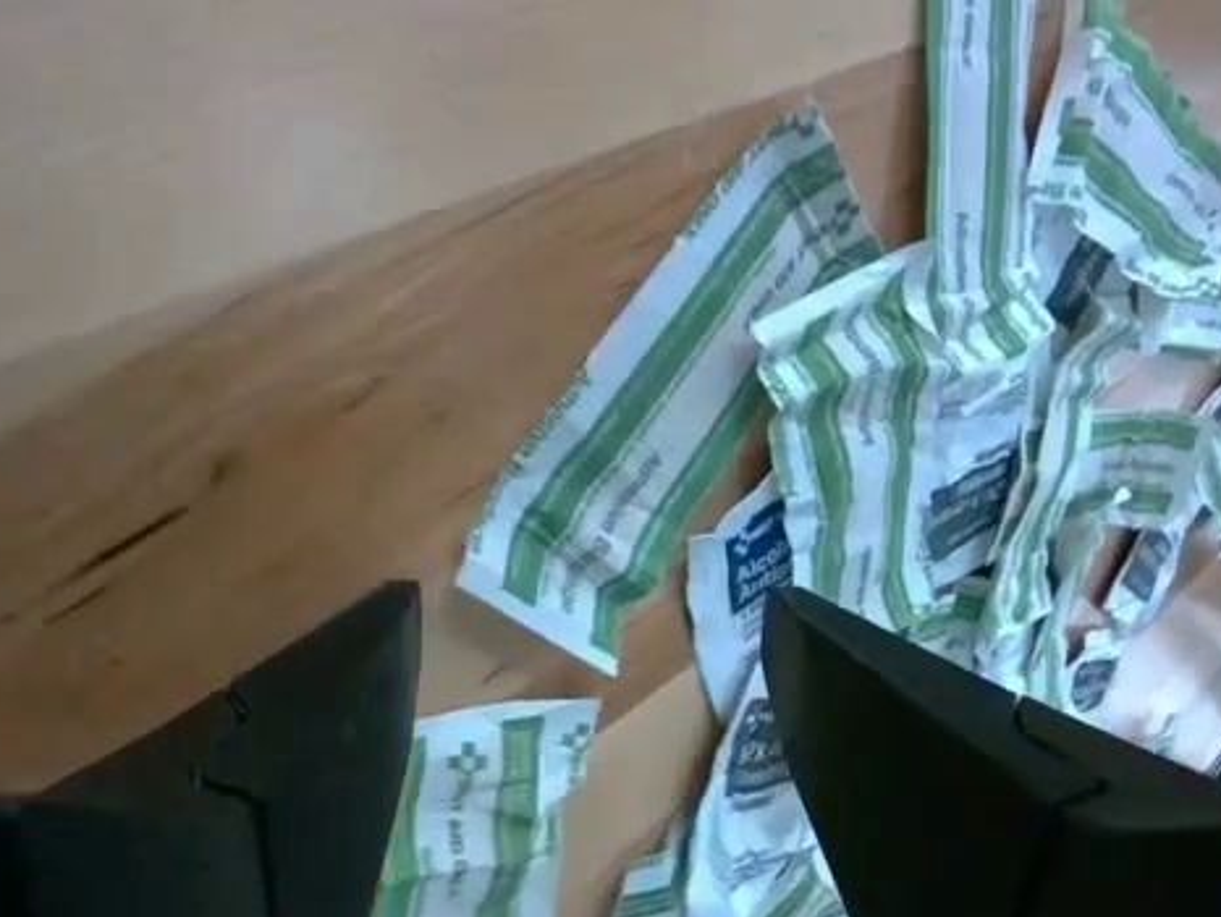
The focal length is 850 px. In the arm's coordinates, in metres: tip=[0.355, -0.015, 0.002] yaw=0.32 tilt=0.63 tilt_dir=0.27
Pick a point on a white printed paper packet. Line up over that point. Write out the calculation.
White printed paper packet: pixel (603, 483)
Spot straight below the gripper: (549, 602)
Error right in the picture ≈ 0.009 m
Error up in the picture ≈ 0.015 m
Picture right, in the arm's axes = (cos(yaw), sin(yaw)) = (cos(0.32), sin(0.32)) = (0.949, 0.315)
Picture up, in the arm's axes = (-sin(yaw), cos(yaw)) = (-0.315, 0.949)
Move = error right × picture right + error up × picture up = 0.009 × (0.949, 0.315) + 0.015 × (-0.315, 0.949) = (0.004, 0.017) m
New position = tip + move = (0.355, -0.015) + (0.004, 0.017) = (0.359, 0.002) m
Distance to move = √(0.004² + 0.017²) = 0.017 m
Lined up before moving (within 0.02 m)? 0.017 < 0.02, so yes
